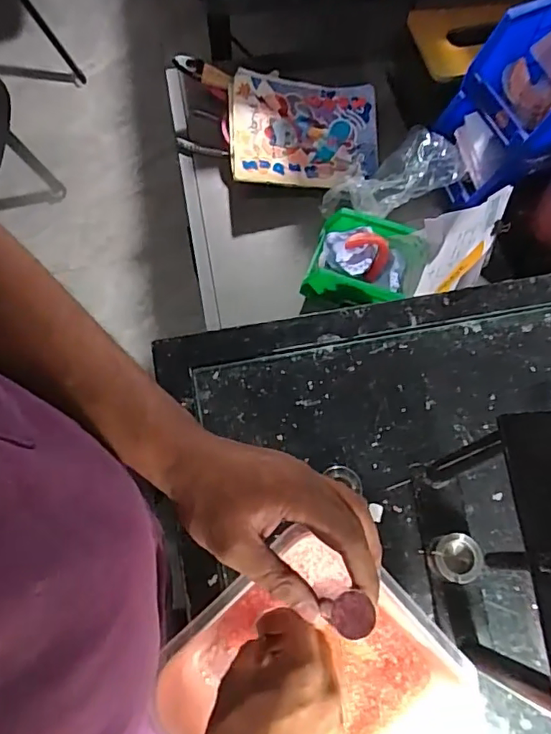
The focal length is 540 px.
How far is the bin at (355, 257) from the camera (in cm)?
68.7
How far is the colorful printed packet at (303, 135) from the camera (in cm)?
76.2
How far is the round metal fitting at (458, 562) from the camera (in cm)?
44.4
